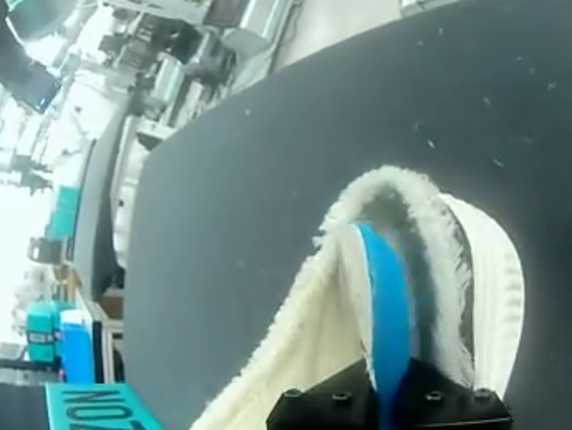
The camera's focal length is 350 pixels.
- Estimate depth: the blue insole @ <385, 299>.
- ~9 centimeters.
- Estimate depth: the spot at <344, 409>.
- ~7 centimeters.
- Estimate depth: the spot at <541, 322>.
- ~10 centimeters.
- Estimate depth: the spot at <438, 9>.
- ~17 centimeters.
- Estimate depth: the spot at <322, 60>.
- ~24 centimeters.
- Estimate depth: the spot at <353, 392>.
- ~8 centimeters.
